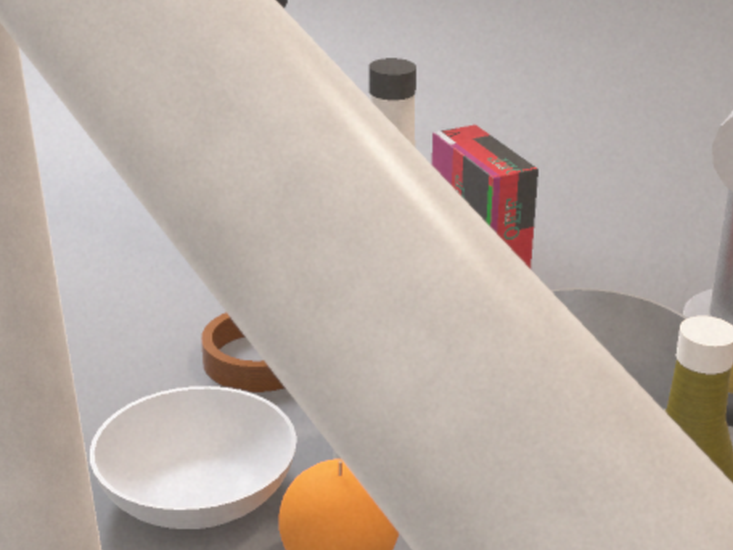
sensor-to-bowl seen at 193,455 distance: 95.7 cm
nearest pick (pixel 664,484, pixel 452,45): pixel 664,484
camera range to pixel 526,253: 101.7 cm
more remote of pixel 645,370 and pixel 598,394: pixel 645,370
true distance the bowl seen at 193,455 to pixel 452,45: 93.8 cm
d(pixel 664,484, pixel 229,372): 83.1 cm
